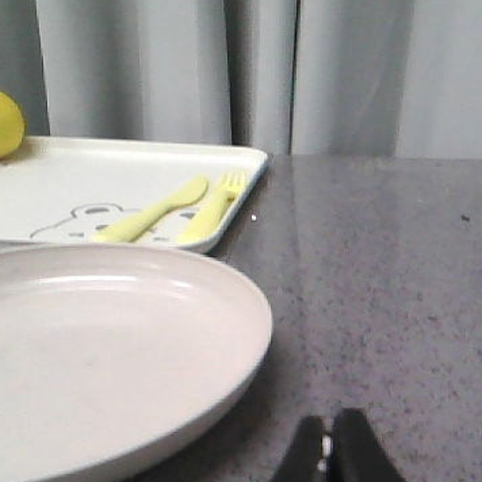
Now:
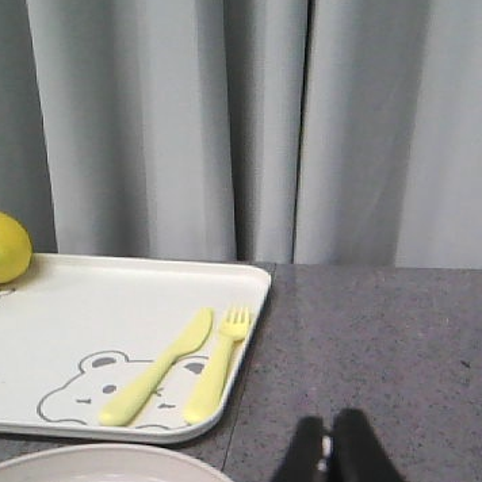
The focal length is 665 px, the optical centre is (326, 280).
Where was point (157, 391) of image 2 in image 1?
[151, 230]
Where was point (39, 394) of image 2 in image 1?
[31, 230]
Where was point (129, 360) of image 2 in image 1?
[122, 210]
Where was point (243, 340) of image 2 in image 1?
[237, 198]
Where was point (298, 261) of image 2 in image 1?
[295, 152]
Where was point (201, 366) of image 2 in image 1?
[194, 214]
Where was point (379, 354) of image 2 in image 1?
[377, 211]
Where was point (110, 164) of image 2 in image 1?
[104, 51]
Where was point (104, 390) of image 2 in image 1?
[97, 228]
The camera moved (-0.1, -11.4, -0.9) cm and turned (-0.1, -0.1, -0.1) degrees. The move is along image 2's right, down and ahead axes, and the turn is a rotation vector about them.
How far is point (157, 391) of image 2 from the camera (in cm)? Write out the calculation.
In image 1: (151, 230)
Lens distortion: small
With the camera's turn undone = (151, 230) rotated by (0.1, 0.1, 0.1) degrees = (152, 229)
Disparity in y = 229 - 391 = -162 px
Pixels from centre = 229 - 280 = -51 px
Depth = (focal length * move down - pixels from centre * move ahead) / disparity = (665 * (-11.4) - (-51) * (-0.9)) / (-162) = (-7581 - 45.9) / (-162) = -7626.9 / (-162) = 47.1 cm
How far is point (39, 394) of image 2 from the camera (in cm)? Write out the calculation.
In image 1: (31, 230)
Lens distortion: small
With the camera's turn undone = (31, 230) rotated by (0.1, 0.1, 0.1) degrees = (32, 228)
Disparity in y = 228 - 394 = -166 px
Pixels from centre = 228 - 280 = -52 px
Depth = (focal length * move down - pixels from centre * move ahead) / disparity = (665 * (-11.4) - (-52) * (-0.9)) / (-166) = (-7581 - 46.8) / (-166) = -7627.8 / (-166) = 46.0 cm
